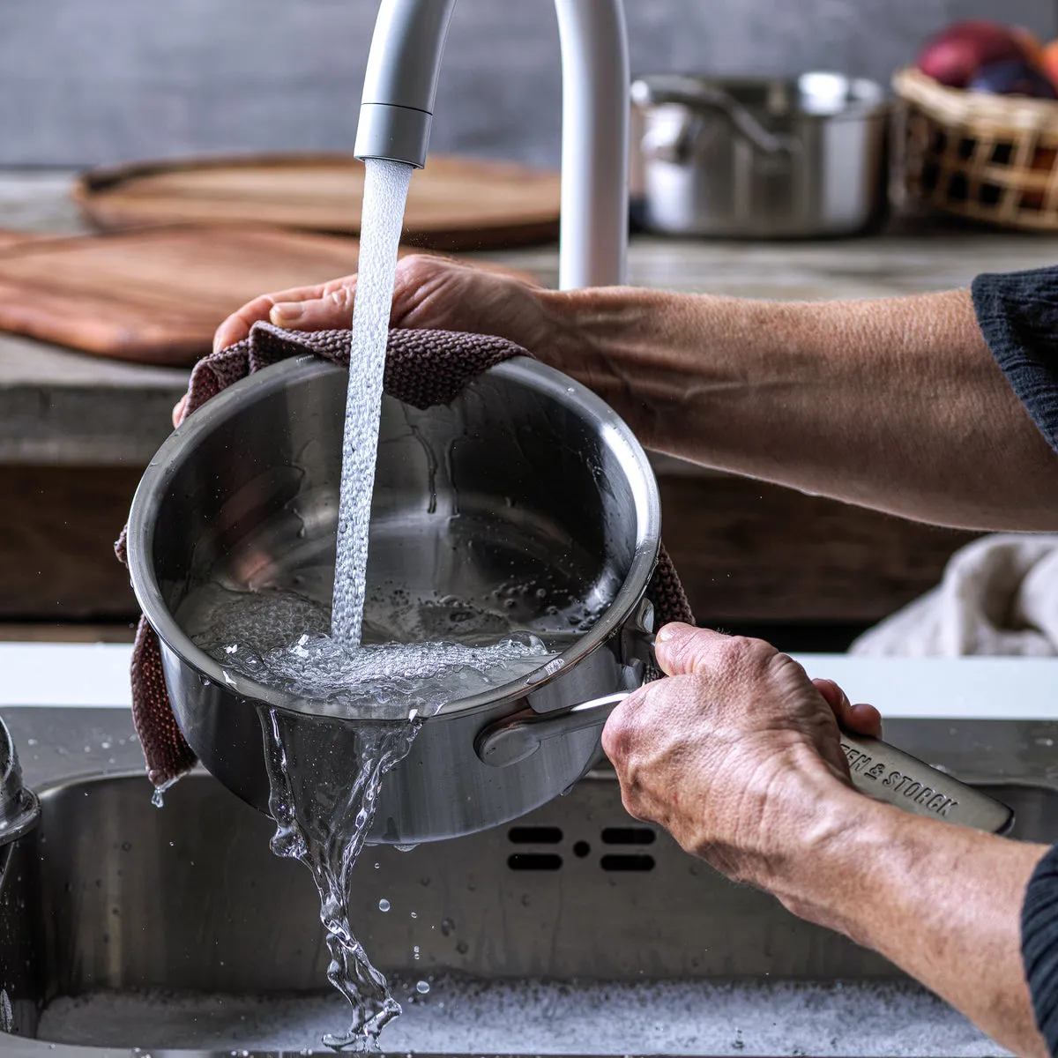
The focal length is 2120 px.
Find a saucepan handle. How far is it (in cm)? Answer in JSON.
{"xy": [859, 750], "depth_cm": 67.8}
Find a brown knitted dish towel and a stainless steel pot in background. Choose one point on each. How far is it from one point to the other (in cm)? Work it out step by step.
Brown knitted dish towel: pixel (406, 382), depth: about 79.8 cm
Stainless steel pot in background: pixel (758, 155), depth: about 152.5 cm
Difference across the image: about 30.0 cm
Depth difference = 152.5 - 79.8 = 72.7 cm
Distance = sqrt(difference across the image^2 + depth difference^2) = sqrt(30.0^2 + 72.7^2) = 78.6 cm
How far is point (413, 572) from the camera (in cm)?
82.3
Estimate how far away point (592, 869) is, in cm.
87.7
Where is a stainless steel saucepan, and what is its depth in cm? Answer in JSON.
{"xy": [433, 541], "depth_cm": 82.8}
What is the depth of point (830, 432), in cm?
92.2
